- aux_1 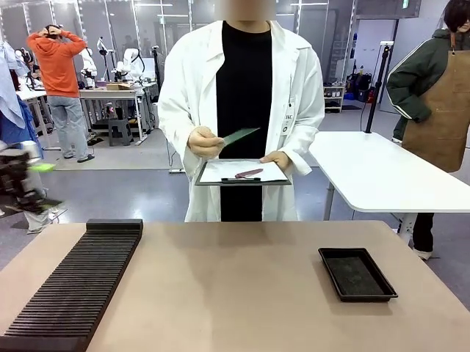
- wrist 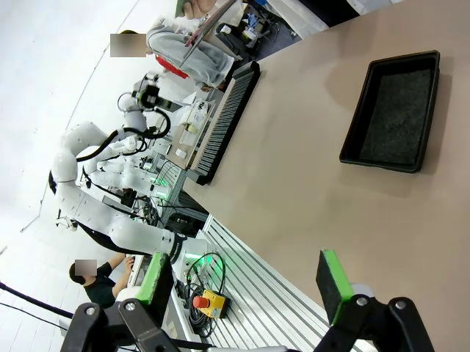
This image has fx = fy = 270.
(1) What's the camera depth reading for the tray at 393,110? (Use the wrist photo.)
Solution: around 13.0 inches
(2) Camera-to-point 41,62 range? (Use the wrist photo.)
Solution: around 143.9 inches
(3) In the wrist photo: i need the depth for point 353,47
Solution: around 18.8 inches
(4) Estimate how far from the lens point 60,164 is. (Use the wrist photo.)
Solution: around 30.3 inches
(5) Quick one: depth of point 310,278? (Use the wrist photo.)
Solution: around 14.5 inches
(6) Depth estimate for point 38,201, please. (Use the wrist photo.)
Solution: around 169.4 inches
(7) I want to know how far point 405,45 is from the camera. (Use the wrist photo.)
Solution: around 13.7 inches
